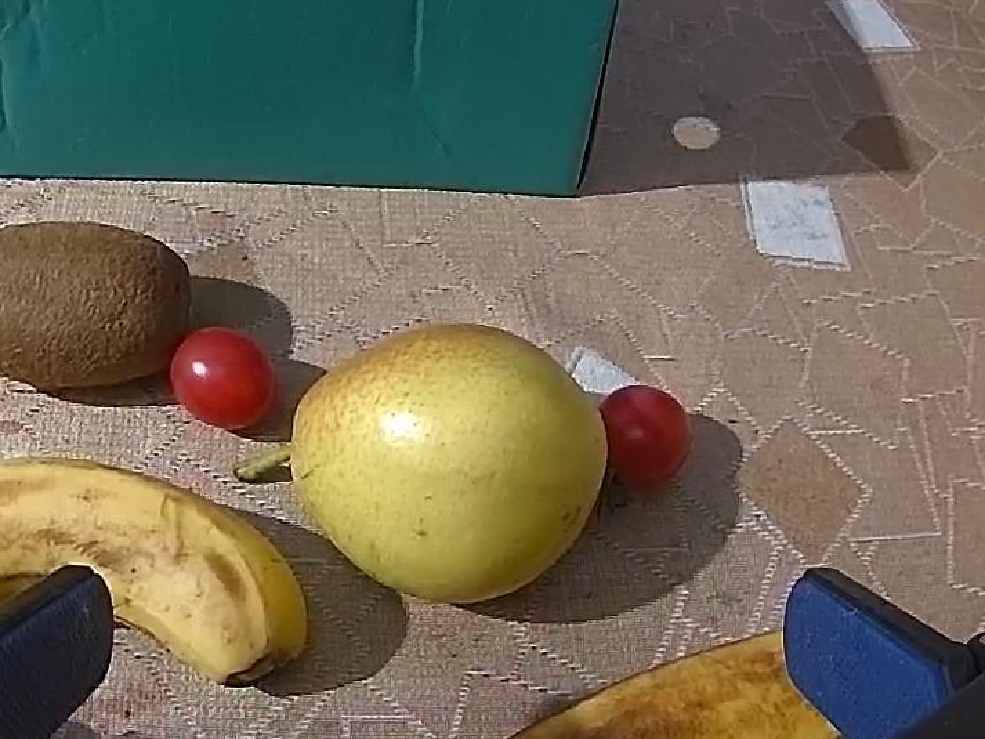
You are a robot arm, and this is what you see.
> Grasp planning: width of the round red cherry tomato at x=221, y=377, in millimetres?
29 mm
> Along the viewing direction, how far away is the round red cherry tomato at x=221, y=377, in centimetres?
24.9 cm
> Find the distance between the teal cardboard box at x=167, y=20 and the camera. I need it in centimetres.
26.6 cm
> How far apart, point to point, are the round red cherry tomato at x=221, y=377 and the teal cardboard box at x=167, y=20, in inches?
4.0 in
